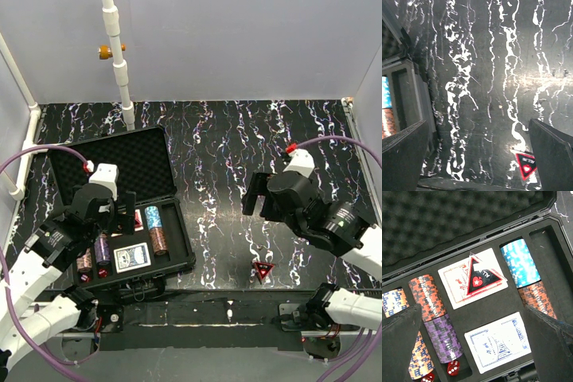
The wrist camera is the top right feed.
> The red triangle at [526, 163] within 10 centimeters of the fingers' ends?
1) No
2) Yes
1)
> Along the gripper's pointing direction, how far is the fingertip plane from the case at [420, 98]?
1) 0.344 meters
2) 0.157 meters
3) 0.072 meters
2)
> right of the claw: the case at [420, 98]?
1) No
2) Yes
1)
